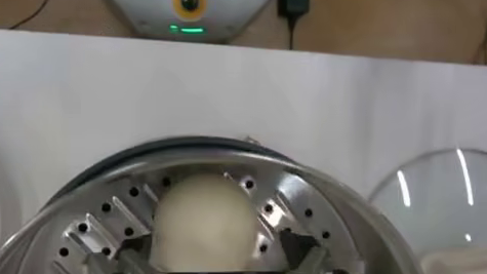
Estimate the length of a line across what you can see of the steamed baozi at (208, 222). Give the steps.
True size: about 7.1 cm
Endpoints: (154, 222), (257, 222)
Apparent size = 257 - 154 = 103 px
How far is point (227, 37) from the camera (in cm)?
93.5
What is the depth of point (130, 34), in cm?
104.1
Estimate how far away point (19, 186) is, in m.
0.375
